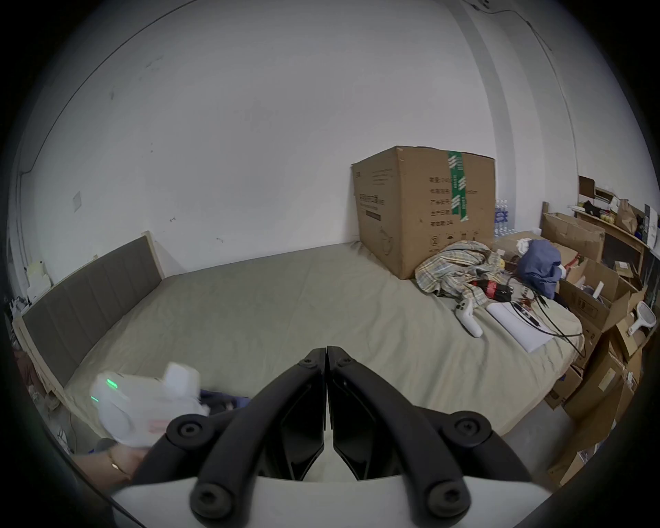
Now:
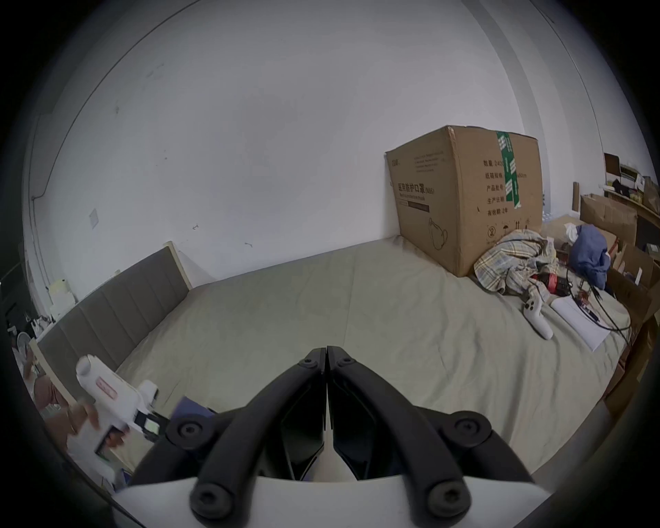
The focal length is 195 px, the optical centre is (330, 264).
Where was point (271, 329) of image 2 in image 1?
[231, 314]
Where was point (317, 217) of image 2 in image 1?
[283, 219]
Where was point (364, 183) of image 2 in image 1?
[329, 191]
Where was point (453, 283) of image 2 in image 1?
[394, 284]
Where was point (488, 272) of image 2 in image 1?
[427, 276]
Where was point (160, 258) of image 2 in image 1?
[137, 246]
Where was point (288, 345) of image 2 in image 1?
[244, 327]
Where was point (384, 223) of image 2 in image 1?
[345, 229]
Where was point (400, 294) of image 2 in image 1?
[344, 290]
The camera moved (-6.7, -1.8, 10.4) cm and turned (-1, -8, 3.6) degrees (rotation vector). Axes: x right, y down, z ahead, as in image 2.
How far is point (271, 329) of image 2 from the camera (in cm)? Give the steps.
Same point in image 1: (231, 314)
Lens distortion: too large to triangulate
Estimated depth ≈ 58.3 cm
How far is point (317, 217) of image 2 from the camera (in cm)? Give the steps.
Same point in image 1: (283, 219)
Lens distortion: small
Without the rotation = (283, 219) rotated by (1, 8, -3.6) degrees = (308, 219)
Parallax in x = 308 - 317 = -9 px, too small to triangulate
Estimated depth ≈ 110.0 cm
